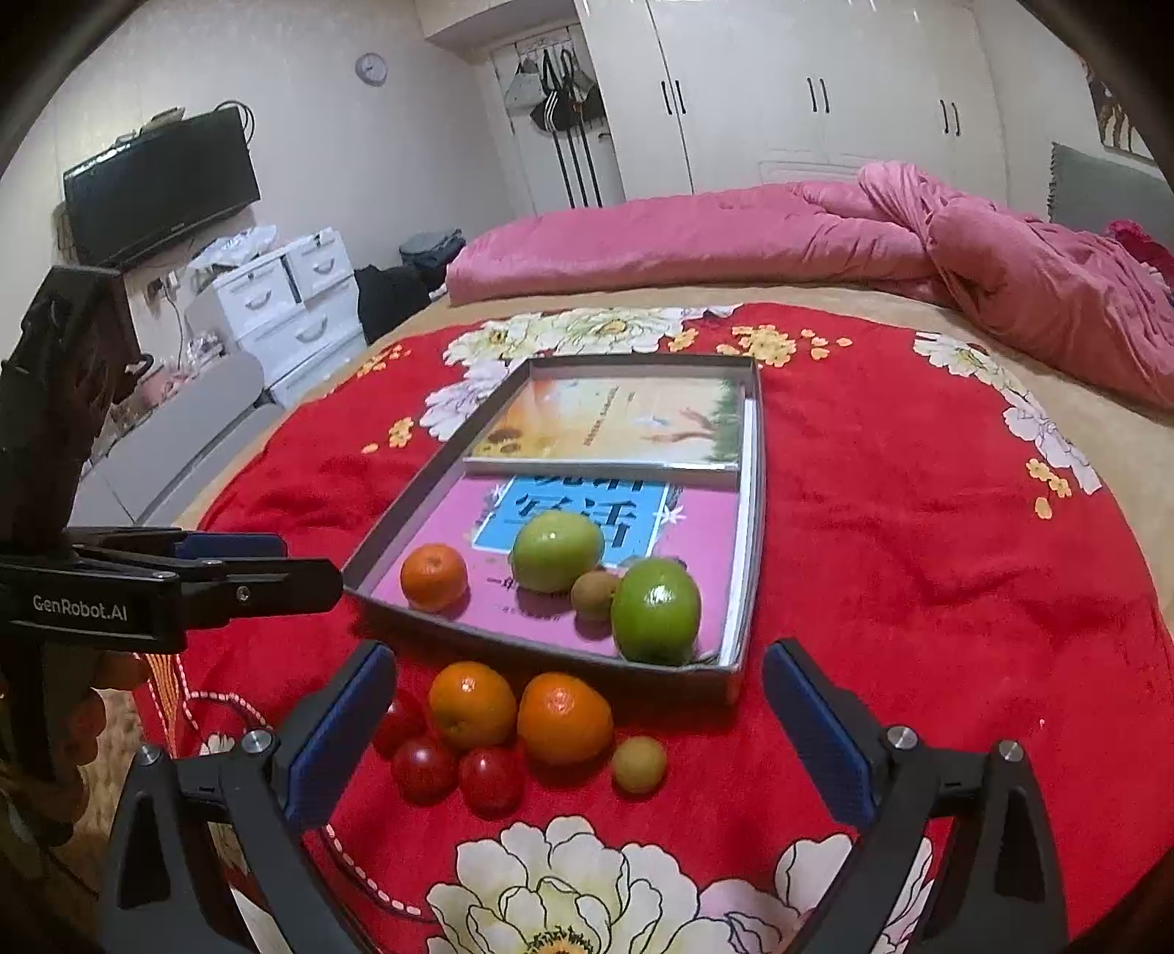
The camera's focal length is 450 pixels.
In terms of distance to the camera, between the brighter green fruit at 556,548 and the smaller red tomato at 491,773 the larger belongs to the brighter green fruit.
